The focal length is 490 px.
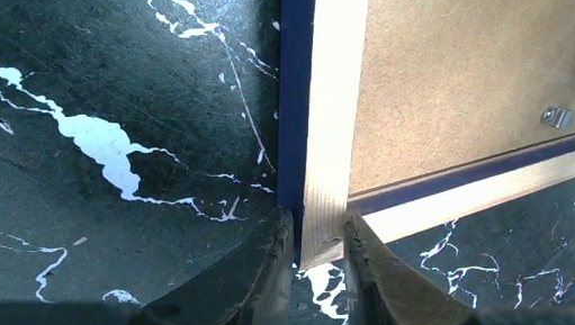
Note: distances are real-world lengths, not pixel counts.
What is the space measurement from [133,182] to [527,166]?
148 mm

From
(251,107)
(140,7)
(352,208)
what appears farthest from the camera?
(352,208)

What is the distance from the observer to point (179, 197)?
140 millimetres

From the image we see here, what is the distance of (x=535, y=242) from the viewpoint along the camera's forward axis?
0.255 metres

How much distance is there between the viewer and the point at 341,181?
0.469ft

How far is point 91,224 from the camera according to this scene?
13.2 centimetres

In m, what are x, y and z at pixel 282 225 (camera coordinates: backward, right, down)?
(-0.129, -0.001, 0.017)

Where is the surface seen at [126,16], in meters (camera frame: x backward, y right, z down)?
(-0.111, -0.036, -0.033)

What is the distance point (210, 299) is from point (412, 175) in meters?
0.105

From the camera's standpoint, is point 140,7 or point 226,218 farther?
point 226,218

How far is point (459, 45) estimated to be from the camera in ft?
0.486

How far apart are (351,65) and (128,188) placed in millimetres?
67

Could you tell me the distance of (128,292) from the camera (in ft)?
0.487

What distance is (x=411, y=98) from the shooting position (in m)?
0.150

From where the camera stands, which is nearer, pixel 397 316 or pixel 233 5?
pixel 397 316

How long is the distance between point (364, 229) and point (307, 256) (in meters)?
0.034

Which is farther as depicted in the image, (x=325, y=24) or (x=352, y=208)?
(x=352, y=208)

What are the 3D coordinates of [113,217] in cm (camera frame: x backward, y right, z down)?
(-13.4, -4.6, 1.5)

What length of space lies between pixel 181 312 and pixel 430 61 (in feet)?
0.352

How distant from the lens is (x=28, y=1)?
102mm

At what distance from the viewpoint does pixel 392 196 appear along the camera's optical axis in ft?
0.540

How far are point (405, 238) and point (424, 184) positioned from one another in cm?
3.7

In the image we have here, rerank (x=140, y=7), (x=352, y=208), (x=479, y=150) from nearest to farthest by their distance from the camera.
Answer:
1. (x=140, y=7)
2. (x=352, y=208)
3. (x=479, y=150)
